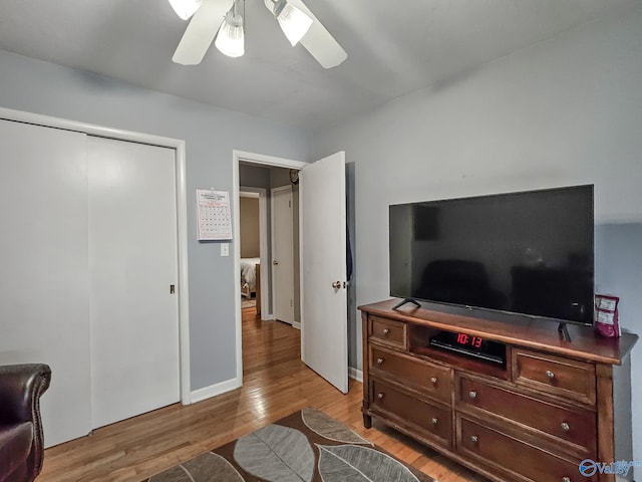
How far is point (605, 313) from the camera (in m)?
1.447
